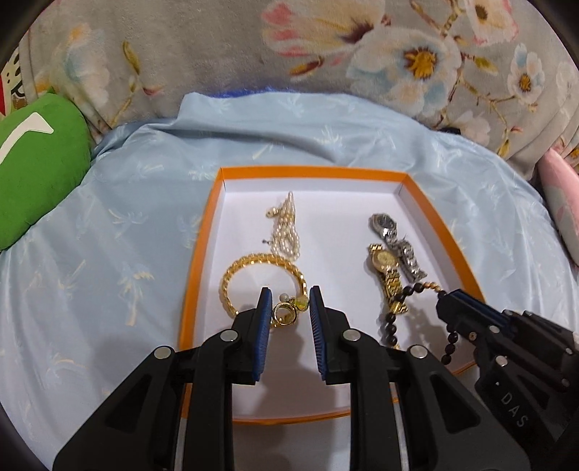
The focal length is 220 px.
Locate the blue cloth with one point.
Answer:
(127, 236)

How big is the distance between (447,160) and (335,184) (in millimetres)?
211

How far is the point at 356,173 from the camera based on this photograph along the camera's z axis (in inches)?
8.66

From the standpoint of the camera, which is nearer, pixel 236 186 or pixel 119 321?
pixel 119 321

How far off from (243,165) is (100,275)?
0.661ft

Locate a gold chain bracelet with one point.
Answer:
(232, 283)

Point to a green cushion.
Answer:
[40,174]

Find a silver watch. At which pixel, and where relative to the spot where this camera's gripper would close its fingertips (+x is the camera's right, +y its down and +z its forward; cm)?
[394,236], offset (9.7, -3.4, 5.8)

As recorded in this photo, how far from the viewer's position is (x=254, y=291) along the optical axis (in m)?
0.153

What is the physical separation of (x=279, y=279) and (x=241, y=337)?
0.288 feet

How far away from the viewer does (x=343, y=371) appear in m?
0.062

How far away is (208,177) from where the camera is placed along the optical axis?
0.800ft

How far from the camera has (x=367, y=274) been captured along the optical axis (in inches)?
6.59

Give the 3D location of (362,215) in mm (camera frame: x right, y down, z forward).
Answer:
(72, -19, 212)

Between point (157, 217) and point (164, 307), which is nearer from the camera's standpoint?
point (164, 307)

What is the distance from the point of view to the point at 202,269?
0.143 metres

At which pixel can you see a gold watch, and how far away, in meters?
(385, 265), 0.161 meters

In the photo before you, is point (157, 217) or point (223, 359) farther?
point (157, 217)

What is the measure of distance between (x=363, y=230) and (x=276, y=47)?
291 millimetres

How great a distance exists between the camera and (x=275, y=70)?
0.278m

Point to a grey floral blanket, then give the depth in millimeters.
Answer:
(217, 54), 243 millimeters

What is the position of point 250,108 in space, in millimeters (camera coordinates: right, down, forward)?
(-55, -179, 275)

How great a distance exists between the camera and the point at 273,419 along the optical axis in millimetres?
94
